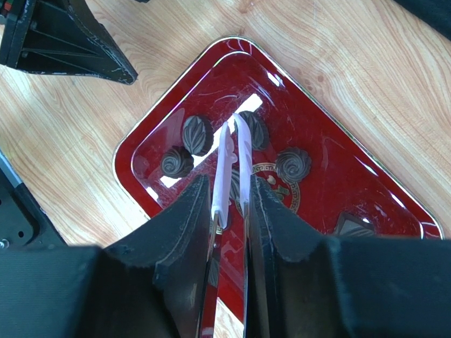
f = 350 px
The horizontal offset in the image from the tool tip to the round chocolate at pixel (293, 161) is 5.2 cm right.
